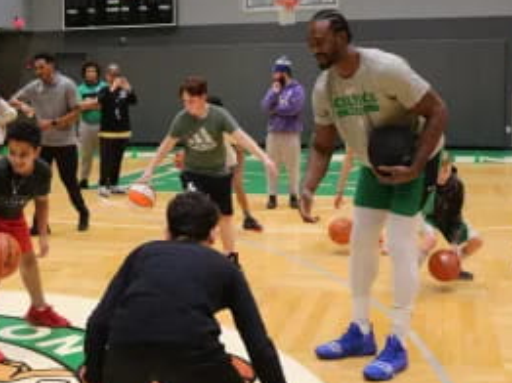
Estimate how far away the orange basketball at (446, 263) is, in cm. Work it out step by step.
Endpoints: (427, 265), (461, 265)
Physical size ≈ 27.8 cm
Size in the image = 461 - 427 = 34 px
Focal length ≈ 890 px
Depth = focal length × physical size / size in the image = 890 × 27.8 / 34 = 727.7 cm
